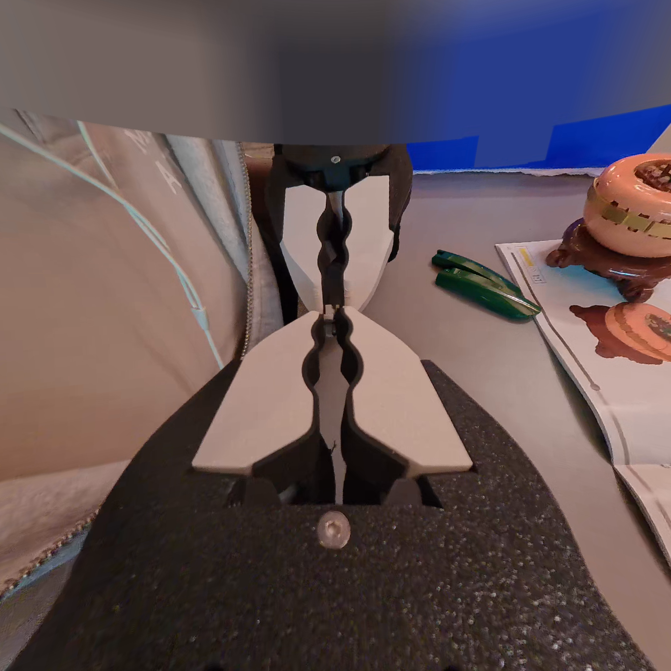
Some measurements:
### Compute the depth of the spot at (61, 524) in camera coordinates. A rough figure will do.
10 cm

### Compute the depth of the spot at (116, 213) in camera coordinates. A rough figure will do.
15 cm

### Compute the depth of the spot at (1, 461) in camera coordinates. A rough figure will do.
10 cm

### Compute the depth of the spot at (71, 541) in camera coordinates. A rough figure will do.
10 cm

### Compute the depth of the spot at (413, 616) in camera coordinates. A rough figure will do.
4 cm

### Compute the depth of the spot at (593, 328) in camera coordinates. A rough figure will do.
21 cm

